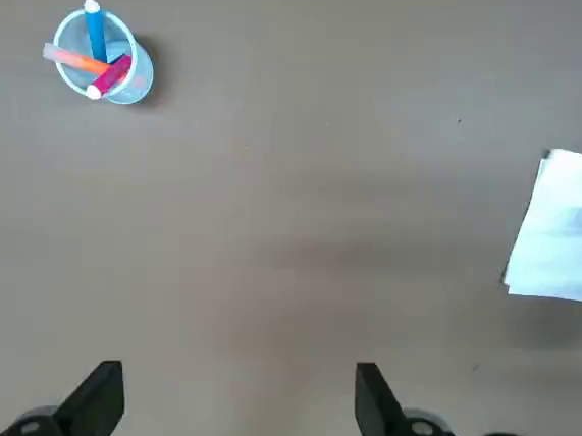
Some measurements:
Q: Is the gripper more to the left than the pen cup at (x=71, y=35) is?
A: No.
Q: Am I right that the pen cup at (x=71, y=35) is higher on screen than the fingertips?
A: Yes.
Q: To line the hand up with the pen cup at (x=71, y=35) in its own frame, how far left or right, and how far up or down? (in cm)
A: 21.1 centimeters to the left; 24.3 centimeters up.
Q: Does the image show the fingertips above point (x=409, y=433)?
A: Yes.
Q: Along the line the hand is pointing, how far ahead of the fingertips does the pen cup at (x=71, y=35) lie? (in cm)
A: 31.3 centimeters.
